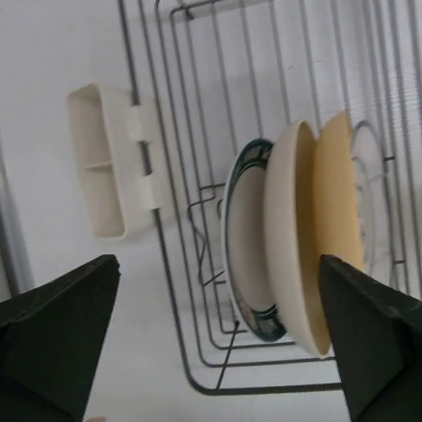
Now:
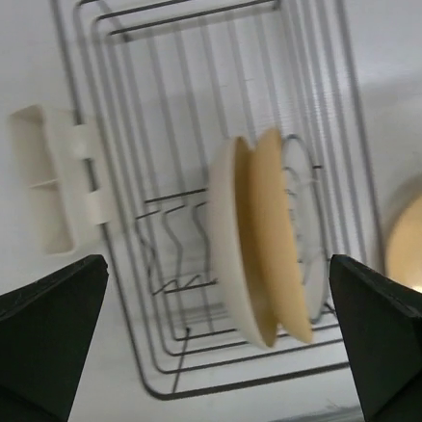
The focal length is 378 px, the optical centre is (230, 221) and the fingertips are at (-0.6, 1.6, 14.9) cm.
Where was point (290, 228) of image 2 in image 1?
[356, 225]
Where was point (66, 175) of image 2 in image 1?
[120, 158]
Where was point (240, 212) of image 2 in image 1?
[297, 205]
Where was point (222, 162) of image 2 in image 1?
[282, 149]
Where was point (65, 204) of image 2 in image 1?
[117, 188]
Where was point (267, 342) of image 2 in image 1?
[318, 345]
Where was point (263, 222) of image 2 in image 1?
[322, 217]
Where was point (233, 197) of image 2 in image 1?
[292, 188]
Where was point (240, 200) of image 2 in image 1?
[301, 192]
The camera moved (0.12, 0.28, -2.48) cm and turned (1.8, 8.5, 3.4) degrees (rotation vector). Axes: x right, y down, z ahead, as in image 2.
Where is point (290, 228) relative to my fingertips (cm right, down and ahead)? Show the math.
In image 1: (356, 225)
Lens distortion: small
With the camera's turn undone = (356, 225) rotated by (-1.8, -8.5, -3.4) degrees = (297, 231)
Parallax in x = 297 - 290 = 7 px, too small to triangulate
Depth by eye ≈ 26.2 cm
Right of the camera = (x - centre x) · depth / focal length = (290 - 230) · 26.2 / 378 = 4.2 cm
Down from the camera = (y - centre y) · depth / focal length = (228 - 221) · 26.2 / 378 = 0.5 cm
Offset = (right, down, depth) - fingertips = (4.2, 0.5, 26.2) - (-0.6, 1.6, 14.9) = (4.8, -1.1, 11.3) cm
Would the fingertips close on that exact spot? no
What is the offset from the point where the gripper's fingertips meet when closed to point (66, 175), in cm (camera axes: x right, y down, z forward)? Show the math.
In image 1: (120, 158)
Lens distortion: small
With the camera's turn undone = (120, 158) rotated by (-1.8, -8.5, -3.4) degrees = (53, 176)
Parallax in x = 53 - 66 = -13 px
Pixels from centre = 53 - 230 = -177 px
Depth = (focal length · move right - pixels from centre · move ahead) / parallax = (378 · 0.12 - (-177) · (-2.48)) / (-13) = (45.36 - 438.96) / (-13) = -393.6 / (-13) = 30.3 cm
Right of the camera = (x - centre x) · depth / focal length = (66 - 230) · 30.3 / 378 = -13.1 cm
Down from the camera = (y - centre y) · depth / focal length = (175 - 221) · 30.3 / 378 = -3.7 cm
Offset = (right, down, depth) - fingertips = (-13.1, -3.7, 30.3) - (-0.6, 1.6, 14.9) = (-12.5, -5.3, 15.4) cm
Would the fingertips close on that exact spot? no
